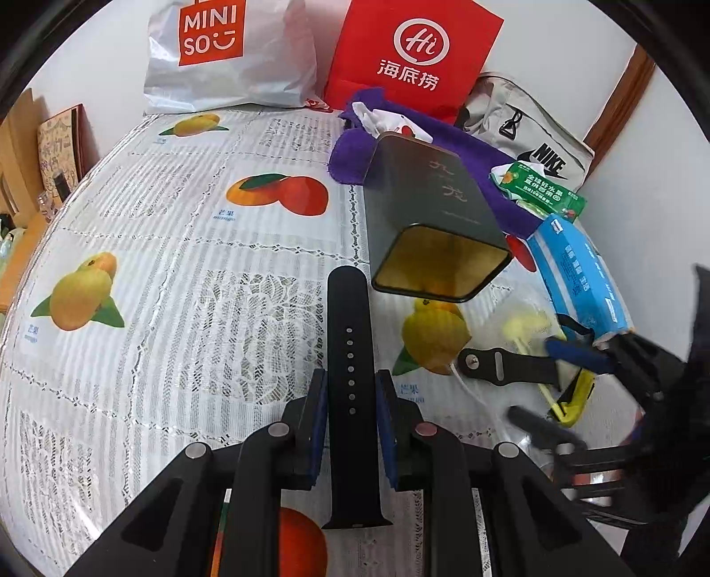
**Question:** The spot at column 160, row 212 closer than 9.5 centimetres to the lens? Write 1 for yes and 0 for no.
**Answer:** 0

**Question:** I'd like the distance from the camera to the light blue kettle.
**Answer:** This image doesn't seem to have a light blue kettle in it.

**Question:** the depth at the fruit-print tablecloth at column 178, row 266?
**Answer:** Around 14.6 centimetres

